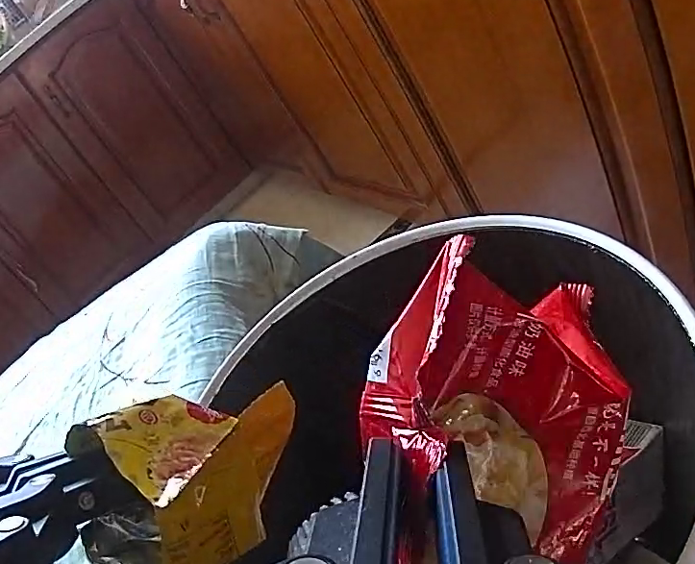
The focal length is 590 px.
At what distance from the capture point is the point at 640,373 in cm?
21.2

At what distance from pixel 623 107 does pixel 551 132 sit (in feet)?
0.397

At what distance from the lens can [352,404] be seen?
27.5cm

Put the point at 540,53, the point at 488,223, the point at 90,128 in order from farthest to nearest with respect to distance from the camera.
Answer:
the point at 90,128 → the point at 540,53 → the point at 488,223

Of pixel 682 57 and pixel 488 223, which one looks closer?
pixel 488 223

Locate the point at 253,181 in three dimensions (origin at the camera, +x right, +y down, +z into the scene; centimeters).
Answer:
(-27.5, -29.1, 168.7)

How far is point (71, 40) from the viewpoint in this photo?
133.0cm

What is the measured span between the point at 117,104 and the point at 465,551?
5.224ft

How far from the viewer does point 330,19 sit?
0.767 metres

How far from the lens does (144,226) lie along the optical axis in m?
1.597

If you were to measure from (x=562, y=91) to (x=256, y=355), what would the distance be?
1.414 ft

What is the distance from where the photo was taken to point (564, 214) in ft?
2.254

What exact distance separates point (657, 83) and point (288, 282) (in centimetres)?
34.4

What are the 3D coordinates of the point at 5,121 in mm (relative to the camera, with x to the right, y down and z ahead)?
(-892, -416, 1310)

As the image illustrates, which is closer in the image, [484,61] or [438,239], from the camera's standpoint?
[438,239]

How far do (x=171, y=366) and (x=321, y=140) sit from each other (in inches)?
34.44

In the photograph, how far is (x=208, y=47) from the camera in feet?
4.031

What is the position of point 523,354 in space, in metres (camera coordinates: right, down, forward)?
(0.040, 0.016, 0.130)

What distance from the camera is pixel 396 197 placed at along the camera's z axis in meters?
1.070

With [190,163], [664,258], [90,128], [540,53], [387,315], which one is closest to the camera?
[387,315]

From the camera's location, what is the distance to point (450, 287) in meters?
0.130

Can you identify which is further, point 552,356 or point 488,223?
point 488,223

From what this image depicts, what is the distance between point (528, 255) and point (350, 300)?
0.268 feet
